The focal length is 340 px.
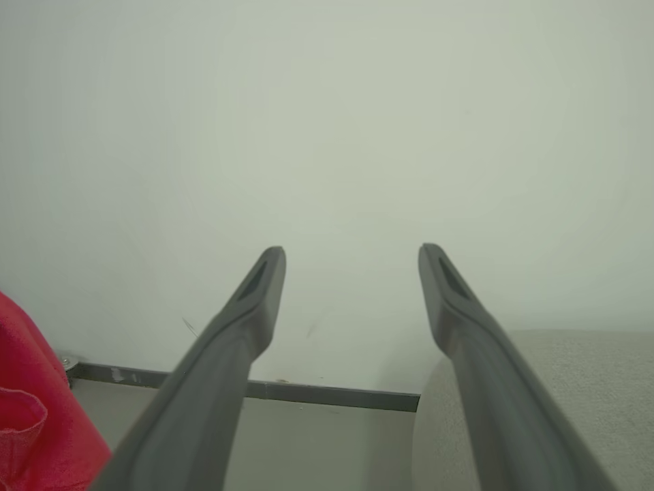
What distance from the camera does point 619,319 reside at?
0.61 meters

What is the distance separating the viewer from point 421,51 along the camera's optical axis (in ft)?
1.69

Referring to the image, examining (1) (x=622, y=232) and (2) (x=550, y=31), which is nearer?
(2) (x=550, y=31)

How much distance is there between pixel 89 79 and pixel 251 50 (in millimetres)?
302

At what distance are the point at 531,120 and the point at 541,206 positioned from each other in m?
0.14

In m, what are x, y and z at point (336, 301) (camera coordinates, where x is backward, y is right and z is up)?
(-0.685, 0.019, -0.114)

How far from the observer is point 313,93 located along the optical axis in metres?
0.56

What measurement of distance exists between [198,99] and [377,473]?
29.84 inches

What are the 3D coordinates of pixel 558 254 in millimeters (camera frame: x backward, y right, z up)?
(-585, 412, -16)

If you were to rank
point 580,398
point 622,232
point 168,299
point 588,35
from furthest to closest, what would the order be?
point 168,299
point 622,232
point 588,35
point 580,398

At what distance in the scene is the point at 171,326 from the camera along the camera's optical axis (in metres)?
0.77

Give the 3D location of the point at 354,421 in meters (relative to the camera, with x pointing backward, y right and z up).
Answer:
(-0.735, 0.062, -0.399)

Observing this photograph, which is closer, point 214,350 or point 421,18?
point 214,350

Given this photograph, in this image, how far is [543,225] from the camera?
1.876ft

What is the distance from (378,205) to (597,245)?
38.8 centimetres

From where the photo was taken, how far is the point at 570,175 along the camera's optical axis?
0.54 meters

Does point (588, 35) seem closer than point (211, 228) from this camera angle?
Yes

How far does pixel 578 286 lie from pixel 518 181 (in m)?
0.24

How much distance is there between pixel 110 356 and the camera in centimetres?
83.3

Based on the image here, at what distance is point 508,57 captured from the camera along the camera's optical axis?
0.50 meters

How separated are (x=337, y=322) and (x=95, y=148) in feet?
1.88

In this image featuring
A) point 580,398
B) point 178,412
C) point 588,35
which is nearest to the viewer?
point 178,412

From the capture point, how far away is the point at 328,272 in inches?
26.15
